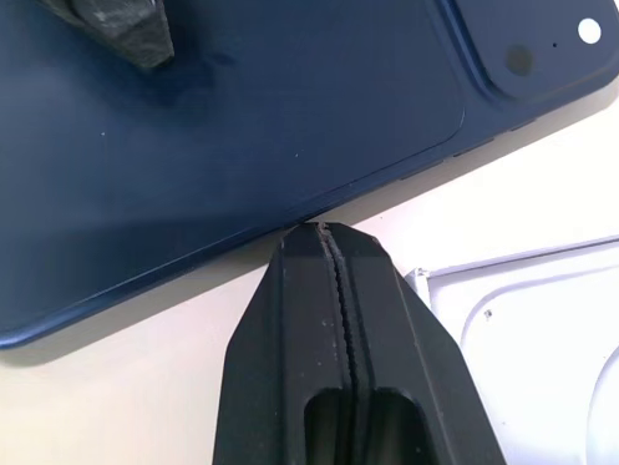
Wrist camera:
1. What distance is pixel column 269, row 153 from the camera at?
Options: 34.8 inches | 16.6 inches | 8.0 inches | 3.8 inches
3.8 inches
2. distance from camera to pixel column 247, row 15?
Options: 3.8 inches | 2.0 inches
3.8 inches
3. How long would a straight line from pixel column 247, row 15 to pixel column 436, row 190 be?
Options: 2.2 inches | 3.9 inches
2.2 inches
